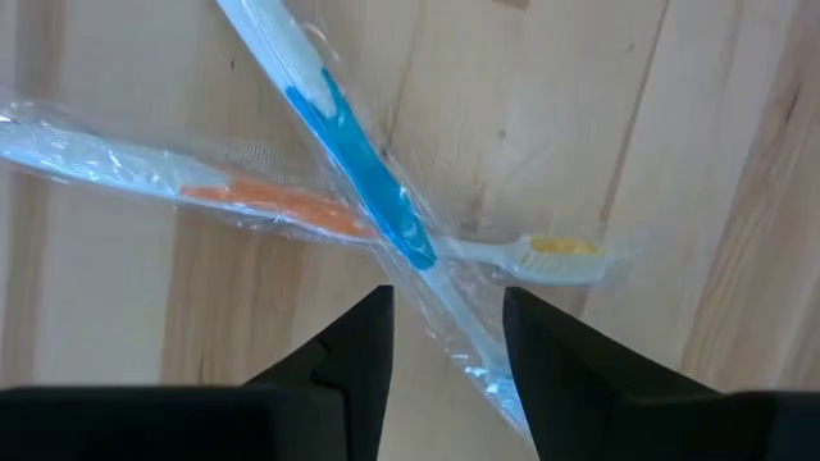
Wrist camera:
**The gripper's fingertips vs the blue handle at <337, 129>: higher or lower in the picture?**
lower

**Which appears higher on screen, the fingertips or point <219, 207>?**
point <219, 207>

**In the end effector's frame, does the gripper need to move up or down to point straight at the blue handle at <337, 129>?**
up

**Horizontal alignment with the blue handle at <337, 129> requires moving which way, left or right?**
left

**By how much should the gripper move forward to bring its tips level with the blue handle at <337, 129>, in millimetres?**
17

